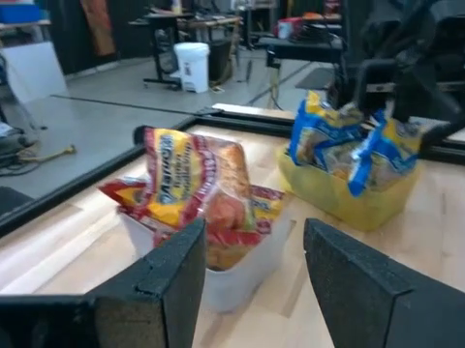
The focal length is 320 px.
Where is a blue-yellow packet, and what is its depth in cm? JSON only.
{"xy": [385, 156], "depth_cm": 38.8}
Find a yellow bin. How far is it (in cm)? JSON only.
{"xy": [365, 211], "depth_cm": 40.4}
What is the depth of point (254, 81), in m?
4.735
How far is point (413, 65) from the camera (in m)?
0.343
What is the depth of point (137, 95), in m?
4.462
